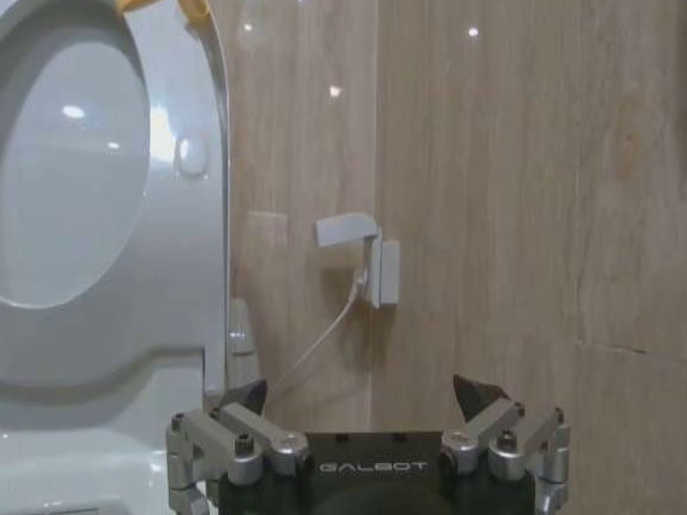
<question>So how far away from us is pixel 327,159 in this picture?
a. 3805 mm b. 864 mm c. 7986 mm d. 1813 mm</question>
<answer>b.</answer>
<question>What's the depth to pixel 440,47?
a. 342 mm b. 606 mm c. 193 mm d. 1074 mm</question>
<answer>b.</answer>
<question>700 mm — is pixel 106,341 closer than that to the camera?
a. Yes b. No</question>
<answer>a.</answer>
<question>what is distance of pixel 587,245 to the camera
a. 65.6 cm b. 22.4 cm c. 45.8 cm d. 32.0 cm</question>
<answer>d.</answer>
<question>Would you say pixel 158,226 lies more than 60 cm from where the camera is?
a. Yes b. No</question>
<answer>b.</answer>
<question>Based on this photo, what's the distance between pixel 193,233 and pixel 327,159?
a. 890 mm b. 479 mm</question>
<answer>b.</answer>
